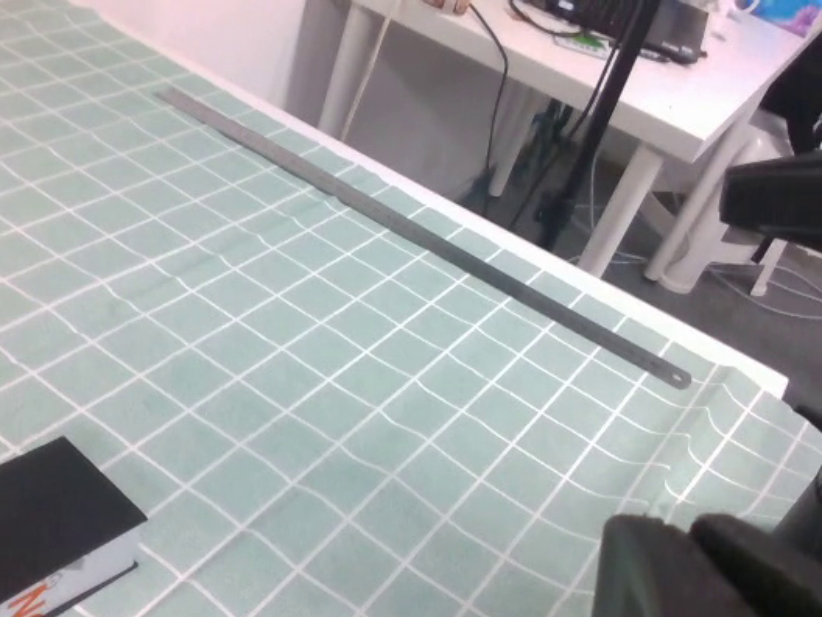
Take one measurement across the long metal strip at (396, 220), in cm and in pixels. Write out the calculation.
Actual size ≈ 48.9 cm
Opposite edges: (163, 90), (689, 385)
Size in the image = √((689 − 163)² + (385 − 90)²) = 603 px
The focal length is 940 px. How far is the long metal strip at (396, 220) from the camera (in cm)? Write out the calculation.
Depth = focal length × actual size ÷ size in the image = 940 × 48.9 ÷ 603 = 76.2 cm
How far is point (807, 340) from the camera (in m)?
2.335
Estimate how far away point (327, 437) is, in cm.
53.7
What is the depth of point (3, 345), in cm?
54.1
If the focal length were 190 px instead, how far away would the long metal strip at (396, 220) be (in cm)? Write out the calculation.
Depth = focal length × actual size ÷ size in the image = 190 × 48.9 ÷ 603 = 15.4 cm
